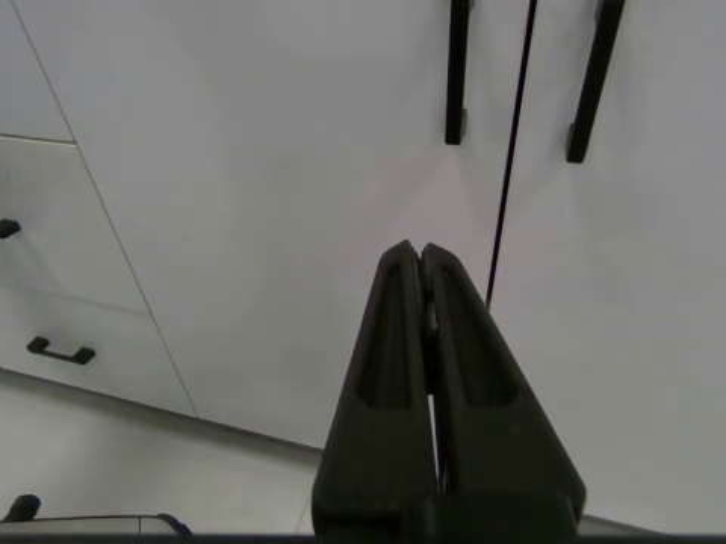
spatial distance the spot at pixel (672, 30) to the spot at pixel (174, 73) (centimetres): 33.4
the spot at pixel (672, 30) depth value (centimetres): 26.3
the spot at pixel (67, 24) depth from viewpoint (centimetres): 38.8
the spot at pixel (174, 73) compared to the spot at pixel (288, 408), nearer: spot at pixel (174, 73)
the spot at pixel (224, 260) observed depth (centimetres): 49.7
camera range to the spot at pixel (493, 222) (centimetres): 37.4
